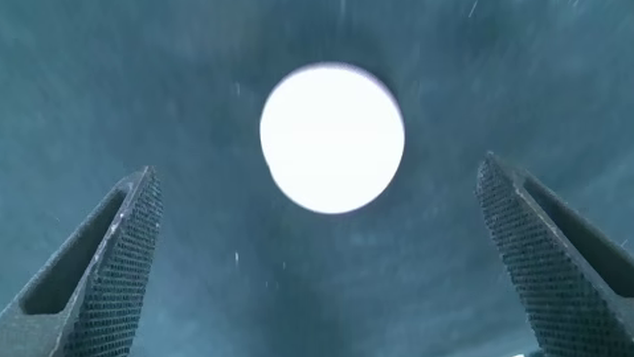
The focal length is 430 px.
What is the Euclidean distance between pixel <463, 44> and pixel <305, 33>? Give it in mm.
approx. 75 millimetres
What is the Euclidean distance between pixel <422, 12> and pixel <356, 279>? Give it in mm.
approx. 171 millimetres
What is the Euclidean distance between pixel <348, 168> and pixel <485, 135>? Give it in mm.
approx. 86 millimetres
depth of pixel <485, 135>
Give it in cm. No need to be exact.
approx. 23 centimetres
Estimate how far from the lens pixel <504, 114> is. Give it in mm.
approx. 230 millimetres
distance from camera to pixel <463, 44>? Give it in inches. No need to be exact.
approx. 8 inches
